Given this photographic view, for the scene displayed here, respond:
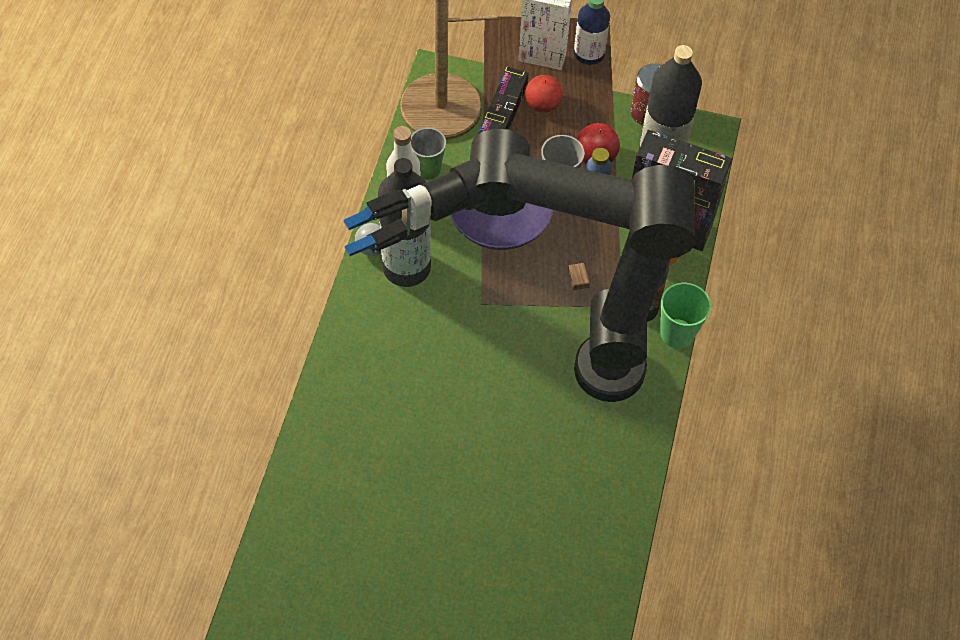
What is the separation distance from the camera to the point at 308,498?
96.05 inches

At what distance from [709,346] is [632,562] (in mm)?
1277

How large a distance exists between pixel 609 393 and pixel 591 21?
2.499 feet

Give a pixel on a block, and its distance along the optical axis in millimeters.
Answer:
[578, 276], 2648 millimeters

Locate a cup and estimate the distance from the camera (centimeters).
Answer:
(429, 151), 277.1 centimeters

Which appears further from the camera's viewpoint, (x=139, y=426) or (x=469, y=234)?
(x=139, y=426)

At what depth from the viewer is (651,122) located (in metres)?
2.670

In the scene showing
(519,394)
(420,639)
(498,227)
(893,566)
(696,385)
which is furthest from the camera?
(696,385)

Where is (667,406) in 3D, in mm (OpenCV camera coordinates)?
(325, 150, 2542)

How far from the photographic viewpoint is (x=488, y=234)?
8.874 feet

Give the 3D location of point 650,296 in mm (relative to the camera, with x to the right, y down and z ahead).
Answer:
(266, -37, 2292)

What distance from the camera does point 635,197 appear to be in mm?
2128

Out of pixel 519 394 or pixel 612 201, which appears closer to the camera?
pixel 612 201

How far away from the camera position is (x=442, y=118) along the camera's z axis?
9.268 feet

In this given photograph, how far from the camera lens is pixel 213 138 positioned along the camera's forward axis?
12.690ft

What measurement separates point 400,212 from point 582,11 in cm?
65.2

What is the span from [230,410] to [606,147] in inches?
48.42

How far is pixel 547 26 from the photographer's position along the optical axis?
9.217 feet

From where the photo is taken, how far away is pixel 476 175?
2289mm
